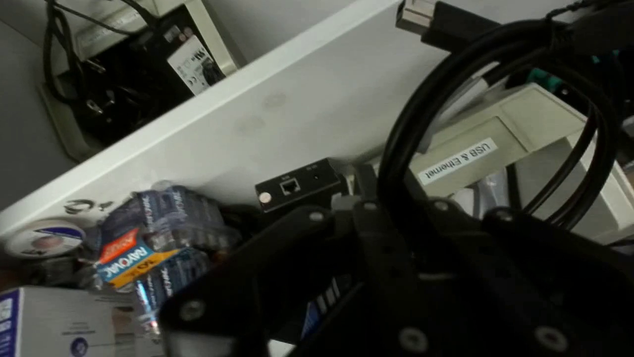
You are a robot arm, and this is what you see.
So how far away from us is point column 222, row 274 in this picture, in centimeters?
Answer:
9.1 cm
